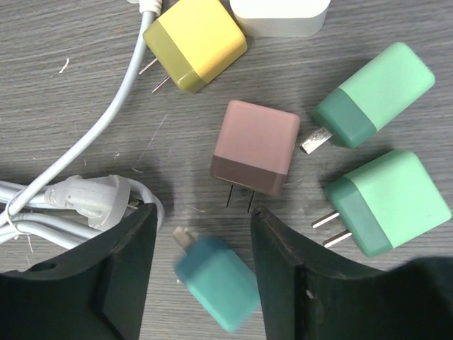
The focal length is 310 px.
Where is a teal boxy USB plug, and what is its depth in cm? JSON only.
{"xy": [214, 274], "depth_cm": 15.8}
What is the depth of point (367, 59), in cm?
16.7
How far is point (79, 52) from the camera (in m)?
0.21
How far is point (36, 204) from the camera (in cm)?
19.8
